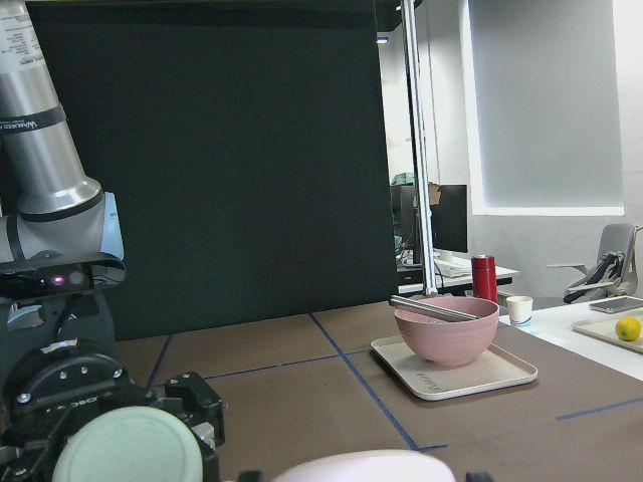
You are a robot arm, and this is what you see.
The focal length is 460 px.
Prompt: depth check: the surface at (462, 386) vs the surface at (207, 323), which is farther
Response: the surface at (207, 323)

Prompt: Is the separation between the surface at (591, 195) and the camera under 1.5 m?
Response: no

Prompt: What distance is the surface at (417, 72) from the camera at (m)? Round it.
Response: 1.4 m

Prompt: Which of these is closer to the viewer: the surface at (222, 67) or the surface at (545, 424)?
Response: the surface at (545, 424)

